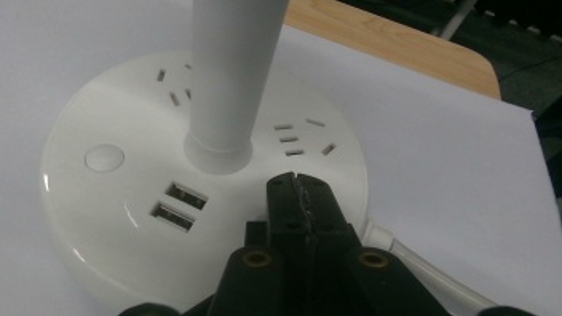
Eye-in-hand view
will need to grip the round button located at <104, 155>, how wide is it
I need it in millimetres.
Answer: 12 mm
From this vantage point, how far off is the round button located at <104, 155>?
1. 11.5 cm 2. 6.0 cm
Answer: 1
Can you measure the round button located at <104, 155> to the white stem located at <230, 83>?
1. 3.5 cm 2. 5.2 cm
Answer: 2
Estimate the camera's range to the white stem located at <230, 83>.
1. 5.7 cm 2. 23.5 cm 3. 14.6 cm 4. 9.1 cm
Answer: 4
